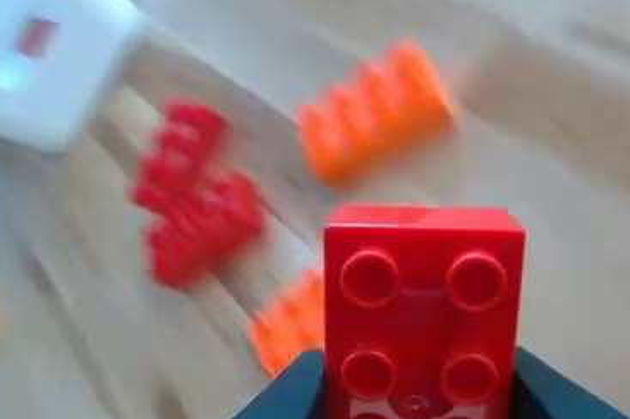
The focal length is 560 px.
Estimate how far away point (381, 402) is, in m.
0.091
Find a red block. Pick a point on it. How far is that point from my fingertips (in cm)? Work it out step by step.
Where the fingertips would meet: at (406, 373), depth ≈ 10.9 cm
Red block: at (419, 380), depth ≈ 9.0 cm
Forward = object depth - fingertip depth = 9.0 - 10.9 = -1.9 cm
Right of the fingertips ≈ 0.0 cm
Down from the fingertips ≈ -0.2 cm
Straight-line distance = sqrt(forward^2 + right^2 + down^2) = sqrt((-1.9)^2 + 0.0^2 + (-0.2)^2) = 1.9 cm
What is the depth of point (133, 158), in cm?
35.3
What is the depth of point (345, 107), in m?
0.240
